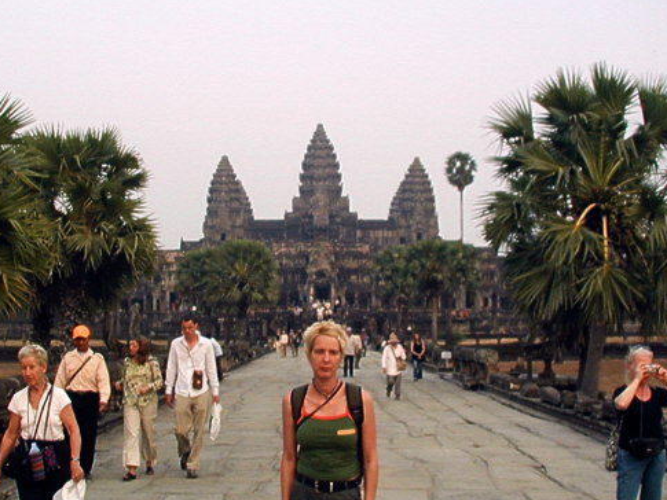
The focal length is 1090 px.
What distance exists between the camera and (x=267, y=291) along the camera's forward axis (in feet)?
224

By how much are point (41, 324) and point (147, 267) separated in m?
2.03

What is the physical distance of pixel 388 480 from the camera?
1029cm

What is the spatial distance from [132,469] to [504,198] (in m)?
12.3

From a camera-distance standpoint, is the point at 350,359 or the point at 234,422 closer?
the point at 234,422

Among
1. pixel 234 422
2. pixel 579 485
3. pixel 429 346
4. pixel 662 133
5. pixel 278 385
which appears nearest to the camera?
pixel 579 485

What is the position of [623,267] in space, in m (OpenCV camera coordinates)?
(5.11, 0.30, 19.51)

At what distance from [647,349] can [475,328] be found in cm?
6949

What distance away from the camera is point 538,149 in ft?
65.1

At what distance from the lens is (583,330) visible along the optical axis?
20665mm

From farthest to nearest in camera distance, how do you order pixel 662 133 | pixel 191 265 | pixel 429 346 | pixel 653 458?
pixel 191 265
pixel 429 346
pixel 662 133
pixel 653 458

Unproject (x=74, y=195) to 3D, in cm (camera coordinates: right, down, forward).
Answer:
(-436, -92, 1825)

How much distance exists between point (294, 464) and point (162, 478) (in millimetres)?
5914

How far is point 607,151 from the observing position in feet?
63.7

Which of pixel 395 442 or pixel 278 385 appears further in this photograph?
pixel 278 385

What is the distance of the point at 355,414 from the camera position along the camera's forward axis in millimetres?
4748

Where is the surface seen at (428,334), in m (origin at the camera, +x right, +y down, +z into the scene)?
(6.68, 5.97, 77.57)

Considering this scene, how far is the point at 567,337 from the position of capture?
20559 millimetres

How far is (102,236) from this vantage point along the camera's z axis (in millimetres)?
17835

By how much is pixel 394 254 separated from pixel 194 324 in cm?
6000

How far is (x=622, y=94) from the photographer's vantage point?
1968cm

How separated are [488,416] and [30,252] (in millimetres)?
8577

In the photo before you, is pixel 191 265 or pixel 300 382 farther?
pixel 191 265
